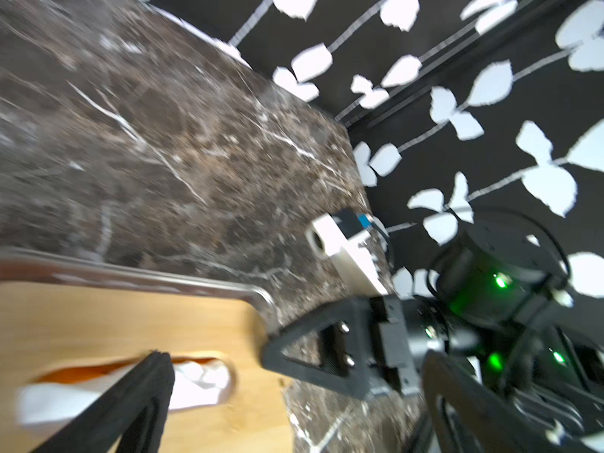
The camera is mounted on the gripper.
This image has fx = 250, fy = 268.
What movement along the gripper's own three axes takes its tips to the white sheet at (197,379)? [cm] 6.2 centimetres left, 6.5 centimetres down and 3.6 centimetres forward.
